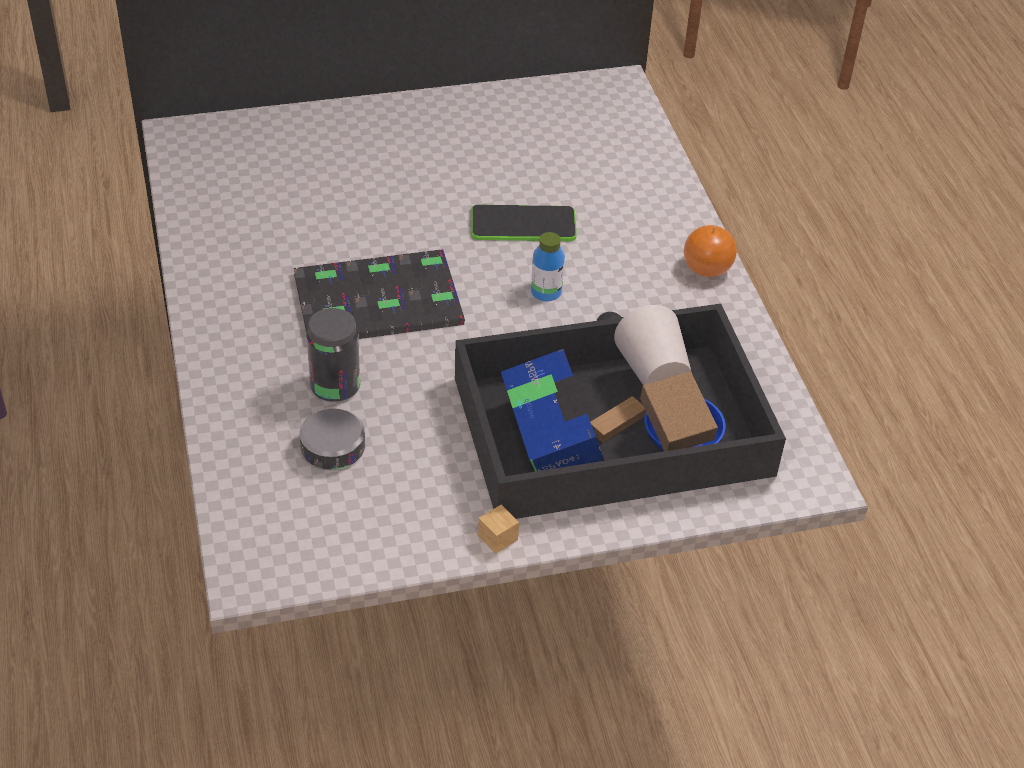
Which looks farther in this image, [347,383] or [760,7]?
[760,7]

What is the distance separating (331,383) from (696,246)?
585 mm

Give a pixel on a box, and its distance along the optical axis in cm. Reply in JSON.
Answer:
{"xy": [678, 412], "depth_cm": 205.2}

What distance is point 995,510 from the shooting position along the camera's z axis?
2888mm

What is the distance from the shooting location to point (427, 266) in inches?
92.03

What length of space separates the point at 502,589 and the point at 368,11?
992 millimetres

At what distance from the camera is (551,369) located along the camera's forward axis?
209.8cm

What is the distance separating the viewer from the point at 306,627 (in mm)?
2650

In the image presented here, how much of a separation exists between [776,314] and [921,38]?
1.13 m

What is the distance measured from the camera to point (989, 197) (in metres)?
3.52

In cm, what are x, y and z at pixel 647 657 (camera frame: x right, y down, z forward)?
(22.6, 45.6, 263.5)

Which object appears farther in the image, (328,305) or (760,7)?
(760,7)

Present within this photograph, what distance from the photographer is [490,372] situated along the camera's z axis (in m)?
2.19

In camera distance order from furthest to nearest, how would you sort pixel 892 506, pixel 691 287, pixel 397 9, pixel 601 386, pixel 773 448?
1. pixel 892 506
2. pixel 397 9
3. pixel 691 287
4. pixel 601 386
5. pixel 773 448

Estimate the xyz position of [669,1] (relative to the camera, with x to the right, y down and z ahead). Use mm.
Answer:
(401, -975, 4031)

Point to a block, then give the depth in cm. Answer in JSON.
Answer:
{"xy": [618, 419], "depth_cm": 212.8}

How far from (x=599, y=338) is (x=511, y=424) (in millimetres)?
178

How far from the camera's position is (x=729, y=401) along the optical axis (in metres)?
2.18

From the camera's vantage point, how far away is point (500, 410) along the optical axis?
2.15m
